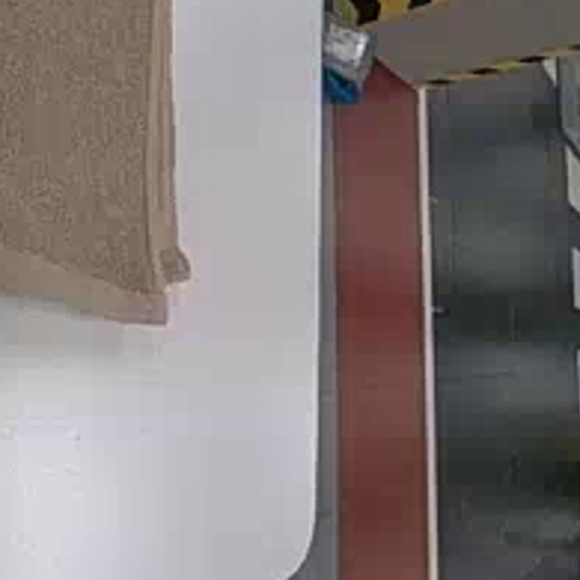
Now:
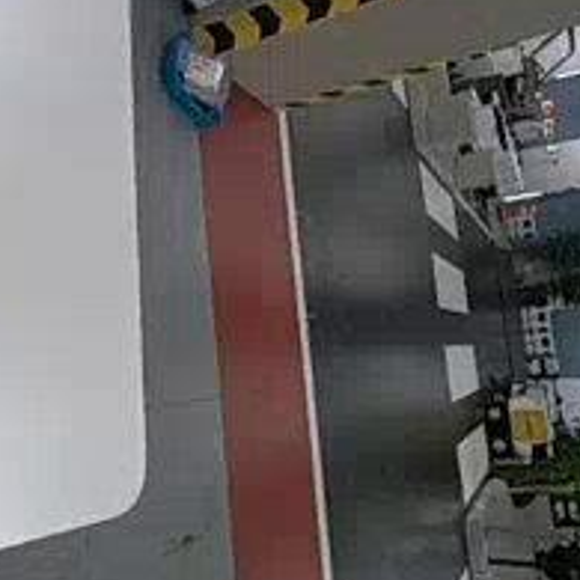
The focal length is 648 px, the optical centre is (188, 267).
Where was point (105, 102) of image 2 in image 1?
[291, 87]
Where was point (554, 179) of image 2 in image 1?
out of view
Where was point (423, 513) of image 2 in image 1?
[539, 525]
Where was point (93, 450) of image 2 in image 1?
[260, 501]
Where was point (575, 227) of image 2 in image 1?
out of view
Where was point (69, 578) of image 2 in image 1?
hidden
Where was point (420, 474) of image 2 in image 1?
[538, 483]
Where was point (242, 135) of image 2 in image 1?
[379, 113]
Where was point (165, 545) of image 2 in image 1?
hidden
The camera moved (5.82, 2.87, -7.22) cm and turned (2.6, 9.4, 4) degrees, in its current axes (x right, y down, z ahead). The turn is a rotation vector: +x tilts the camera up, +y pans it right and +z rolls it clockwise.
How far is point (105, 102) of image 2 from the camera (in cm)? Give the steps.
In image 1: (291, 87)
Lens distortion: small
With the camera's turn undone = (291, 87) rotated by (-2.6, -9.4, -4) degrees = (172, 117)
Disparity in x = 172 - 105 = 67 px
Pixels from centre = 172 - 188 = -16 px
Depth = (focal length · move right - pixels from centre · move ahead) / disparity = (648 · 5.82 - (-16) · (-7.22)) / 67 = (3771.36 - 115.52) / 67 = 3655.84 / 67 = 54.6 cm
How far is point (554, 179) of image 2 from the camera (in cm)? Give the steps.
In image 1: out of view, so can't triangulate
Depth by eye ≈ 1287.8 cm
